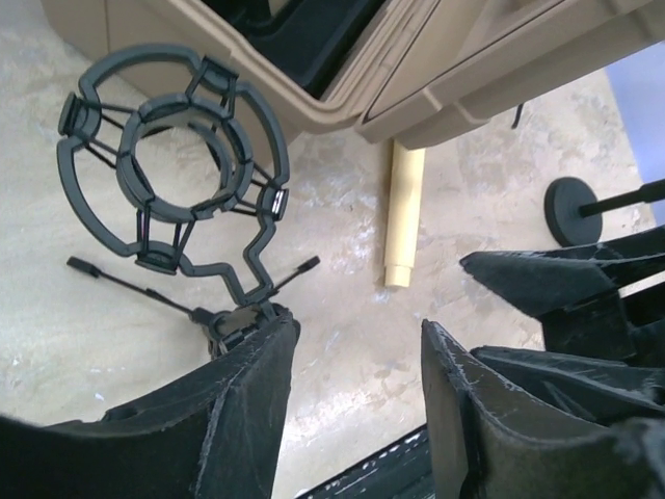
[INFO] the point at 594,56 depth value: 16.2 centimeters
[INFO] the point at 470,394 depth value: 8.1 centimeters
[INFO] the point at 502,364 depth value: 18.9 centimeters
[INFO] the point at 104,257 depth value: 37.2 centimeters
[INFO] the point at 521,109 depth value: 60.3 centimeters
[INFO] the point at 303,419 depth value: 41.0 centimeters
